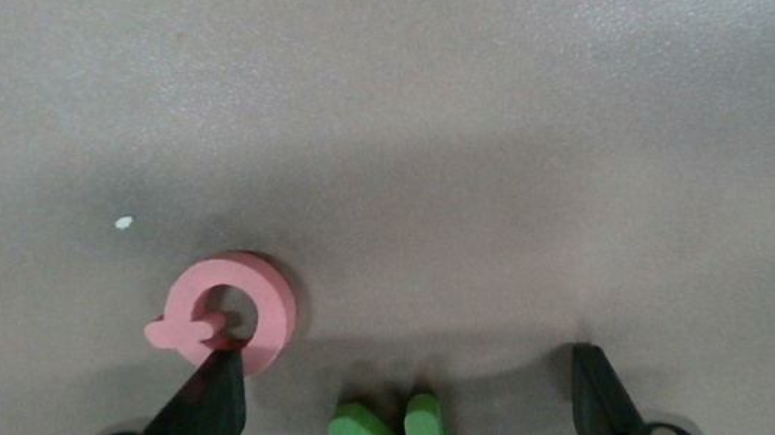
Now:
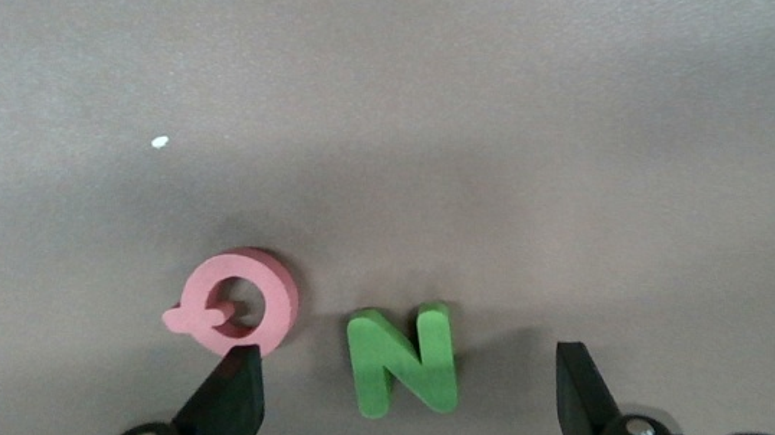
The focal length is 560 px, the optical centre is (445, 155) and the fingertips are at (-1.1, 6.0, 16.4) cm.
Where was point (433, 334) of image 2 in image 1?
out of view
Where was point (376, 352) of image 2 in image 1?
out of view
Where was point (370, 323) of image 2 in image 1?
[353, 423]
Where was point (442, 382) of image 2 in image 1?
out of view
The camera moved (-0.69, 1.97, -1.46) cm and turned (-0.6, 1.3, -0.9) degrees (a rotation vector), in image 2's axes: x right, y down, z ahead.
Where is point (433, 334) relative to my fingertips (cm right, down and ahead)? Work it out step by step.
Same point in image 1: out of view, so can't triangulate
Estimated depth ≈ 15.8 cm
Right of the camera = (x - centre x) * depth / focal length = (433 - 445) * 15.8 / 560 = -0.3 cm
Down from the camera = (y - centre y) * depth / focal length = (334 - 155) * 15.8 / 560 = 5.1 cm
Offset = (right, down, depth) - fingertips = (-0.3, 5.1, 15.8) - (-1.1, 6.0, 16.4) = (0.8, -0.9, -0.6) cm
If I closed now, would that point be between the fingertips? yes
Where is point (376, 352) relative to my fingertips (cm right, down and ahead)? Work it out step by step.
Same point in image 1: out of view, so can't triangulate
Estimated depth ≈ 16.0 cm
Right of the camera = (x - centre x) * depth / focal length = (376 - 445) * 16.0 / 560 = -2.0 cm
Down from the camera = (y - centre y) * depth / focal length = (352 - 155) * 16.0 / 560 = 5.6 cm
Offset = (right, down, depth) - fingertips = (-2.0, 5.6, 16.0) - (-1.1, 6.0, 16.4) = (-0.9, -0.4, -0.4) cm
If I closed now, would that point be between the fingertips? yes
